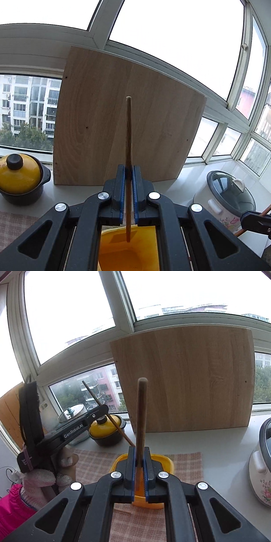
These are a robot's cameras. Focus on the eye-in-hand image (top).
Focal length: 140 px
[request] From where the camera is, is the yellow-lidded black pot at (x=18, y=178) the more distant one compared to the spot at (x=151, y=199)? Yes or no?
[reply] Yes.
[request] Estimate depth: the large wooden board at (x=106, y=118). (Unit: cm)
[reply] 37.1 cm.
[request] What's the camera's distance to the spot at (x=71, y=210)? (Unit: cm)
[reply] 6.7 cm.
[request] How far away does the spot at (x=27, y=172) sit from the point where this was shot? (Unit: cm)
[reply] 25.6 cm.
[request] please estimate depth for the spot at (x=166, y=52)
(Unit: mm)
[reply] 468 mm.
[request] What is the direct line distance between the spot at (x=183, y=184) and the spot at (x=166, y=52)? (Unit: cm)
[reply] 59.7 cm.
